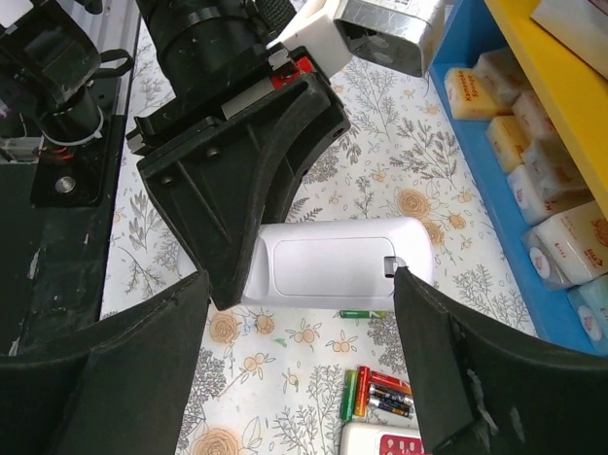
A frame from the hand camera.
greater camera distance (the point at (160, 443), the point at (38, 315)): The point at (38, 315).
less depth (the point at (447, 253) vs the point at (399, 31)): The point at (399, 31).
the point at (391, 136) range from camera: 49.2cm.
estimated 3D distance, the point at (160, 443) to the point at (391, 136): 45.5cm.
